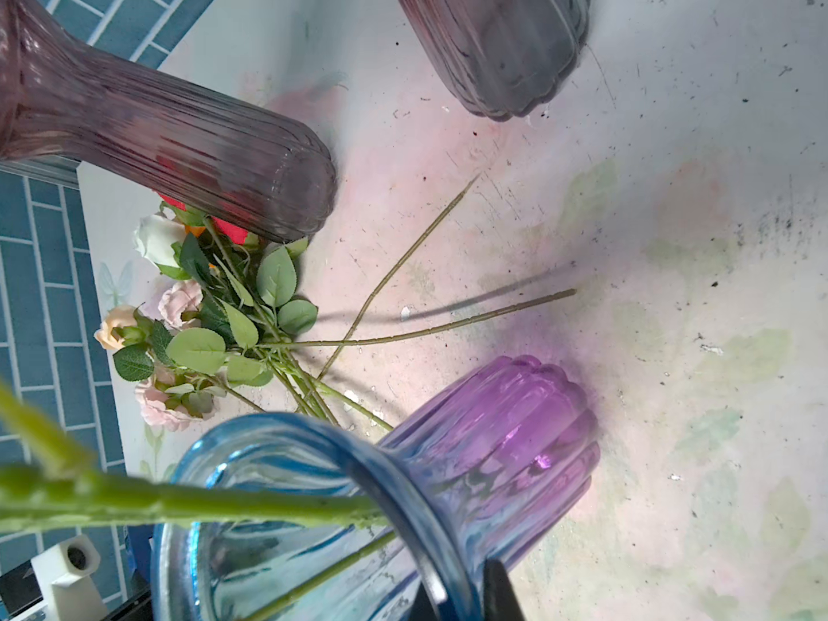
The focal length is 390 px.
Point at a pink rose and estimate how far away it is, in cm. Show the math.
Position in the image: (181, 297)
Endpoints: (157, 305), (199, 305)
Apparent size = 199 - 157 = 42 px
Actual size ≈ 4.2 cm
Depth = focal length × actual size / apparent size = 390 × 4.2 / 42 = 39.0 cm
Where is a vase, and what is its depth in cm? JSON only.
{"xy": [40, 94], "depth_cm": 20.1}
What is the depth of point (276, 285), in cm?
37.4
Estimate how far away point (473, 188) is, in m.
0.305
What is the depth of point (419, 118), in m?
0.325
